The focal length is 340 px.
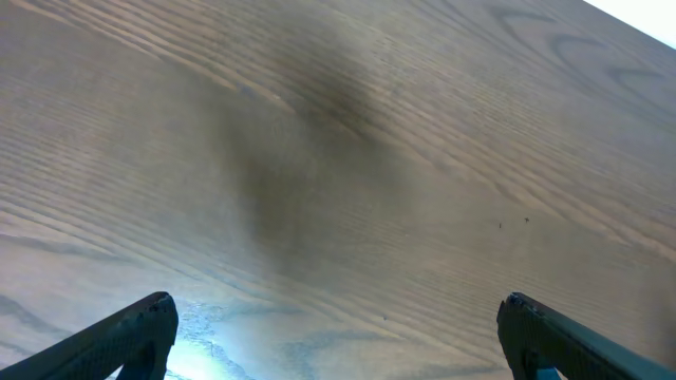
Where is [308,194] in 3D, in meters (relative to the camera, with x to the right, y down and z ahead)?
(-0.031, 0.004, 0.340)

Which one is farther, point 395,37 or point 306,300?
point 395,37

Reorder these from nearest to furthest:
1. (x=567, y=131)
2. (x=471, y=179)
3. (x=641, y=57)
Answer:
1. (x=471, y=179)
2. (x=567, y=131)
3. (x=641, y=57)

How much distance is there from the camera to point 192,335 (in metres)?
0.287

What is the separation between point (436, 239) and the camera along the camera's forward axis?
364 millimetres

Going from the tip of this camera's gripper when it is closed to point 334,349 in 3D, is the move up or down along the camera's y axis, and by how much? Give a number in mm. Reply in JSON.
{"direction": "down", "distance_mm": 112}

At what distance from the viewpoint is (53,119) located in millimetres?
298

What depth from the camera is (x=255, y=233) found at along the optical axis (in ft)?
1.046

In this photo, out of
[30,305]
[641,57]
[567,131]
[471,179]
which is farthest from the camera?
[641,57]

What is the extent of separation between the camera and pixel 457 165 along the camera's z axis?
392 mm

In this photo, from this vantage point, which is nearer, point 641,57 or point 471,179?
point 471,179

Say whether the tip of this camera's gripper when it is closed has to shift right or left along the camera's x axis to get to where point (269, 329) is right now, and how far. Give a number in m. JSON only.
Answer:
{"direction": "left", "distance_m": 0.062}

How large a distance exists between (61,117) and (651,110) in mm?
732

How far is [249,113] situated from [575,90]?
43.7 centimetres

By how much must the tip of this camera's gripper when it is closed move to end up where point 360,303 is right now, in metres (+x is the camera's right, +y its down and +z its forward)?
(0.020, 0.074, 0.233)

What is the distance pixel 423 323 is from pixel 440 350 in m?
0.032

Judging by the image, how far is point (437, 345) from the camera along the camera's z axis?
0.339 m

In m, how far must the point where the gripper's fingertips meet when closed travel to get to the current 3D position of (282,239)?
0.235

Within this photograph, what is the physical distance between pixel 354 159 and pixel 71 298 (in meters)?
0.274

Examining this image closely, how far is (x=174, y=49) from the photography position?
33.9 centimetres

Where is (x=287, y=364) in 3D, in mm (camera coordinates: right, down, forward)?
(-47, 153, 301)

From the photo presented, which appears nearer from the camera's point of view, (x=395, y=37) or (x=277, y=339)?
(x=277, y=339)

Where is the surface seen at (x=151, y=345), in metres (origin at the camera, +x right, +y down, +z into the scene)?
(-0.046, 0.037, 0.082)

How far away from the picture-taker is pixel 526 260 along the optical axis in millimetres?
387

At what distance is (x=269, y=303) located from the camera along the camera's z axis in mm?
308

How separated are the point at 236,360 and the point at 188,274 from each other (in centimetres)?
8.4

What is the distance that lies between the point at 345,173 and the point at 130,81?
0.224 m
